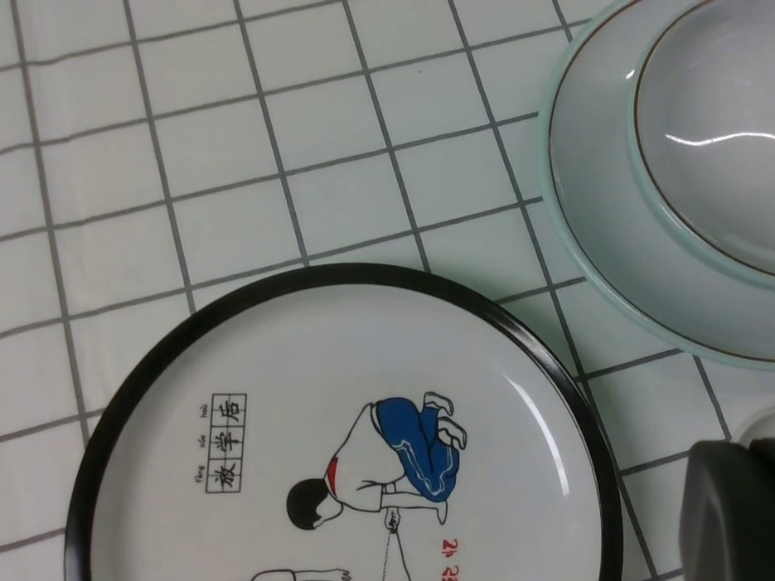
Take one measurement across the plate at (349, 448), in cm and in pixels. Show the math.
Actual size ≈ 17.8 cm
Edge pixels: (95, 430), (600, 430)
Size in pixels = 600 − 95 = 505 px
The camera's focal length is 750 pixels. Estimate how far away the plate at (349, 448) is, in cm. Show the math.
Depth = focal length × actual size ÷ size in pixels = 750 × 17.8 ÷ 505 = 26.4 cm
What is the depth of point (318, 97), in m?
0.329
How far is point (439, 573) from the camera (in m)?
0.271
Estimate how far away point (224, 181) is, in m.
0.315
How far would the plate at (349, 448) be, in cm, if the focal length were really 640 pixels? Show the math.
Depth = focal length × actual size ÷ size in pixels = 640 × 17.8 ÷ 505 = 22.6 cm
